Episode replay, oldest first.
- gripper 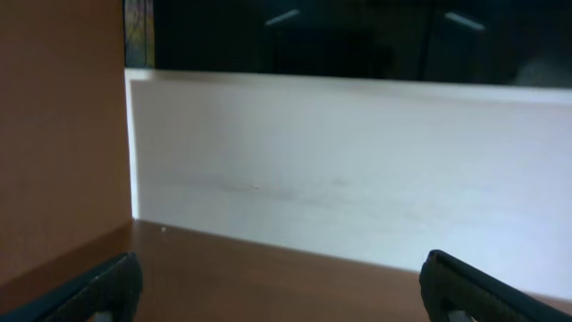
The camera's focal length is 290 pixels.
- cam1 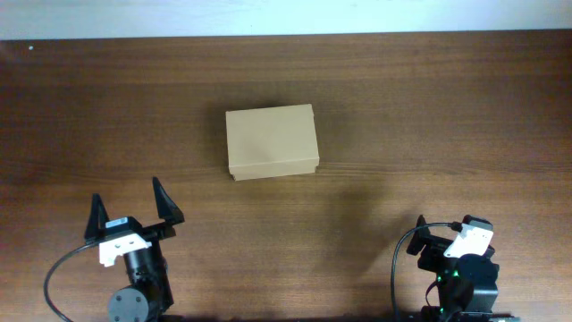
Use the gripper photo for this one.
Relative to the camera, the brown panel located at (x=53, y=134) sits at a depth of 0.545 m.
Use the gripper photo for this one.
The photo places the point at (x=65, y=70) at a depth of 0.559 m.
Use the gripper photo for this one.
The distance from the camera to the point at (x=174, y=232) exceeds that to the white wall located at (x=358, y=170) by 0.109 m.
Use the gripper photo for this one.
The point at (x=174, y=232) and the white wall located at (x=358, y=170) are 0.472 m apart.
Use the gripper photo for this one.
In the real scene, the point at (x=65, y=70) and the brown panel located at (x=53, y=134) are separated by 0.128 m, point to point.
